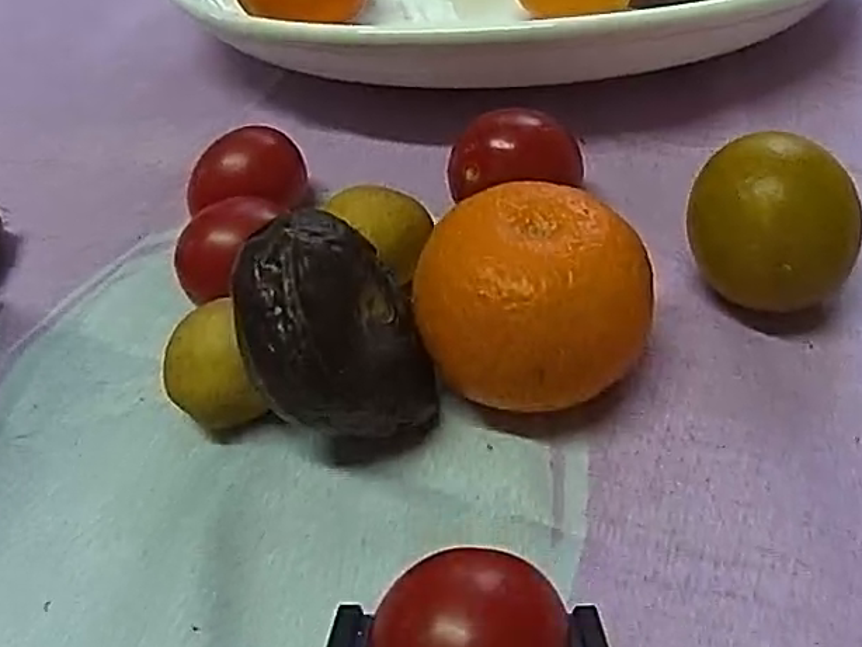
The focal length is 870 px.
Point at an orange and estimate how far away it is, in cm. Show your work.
Location: (531, 291)
Endpoints: (413, 296), (653, 296)
Size in the image = 653 - 413 = 240 px
True size ≈ 4.4 cm
Distance = focal length * true size / size in the image = 870 * 4.4 / 240 = 16.0 cm
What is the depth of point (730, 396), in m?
0.167
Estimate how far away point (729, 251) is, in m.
0.166
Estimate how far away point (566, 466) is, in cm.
16.3
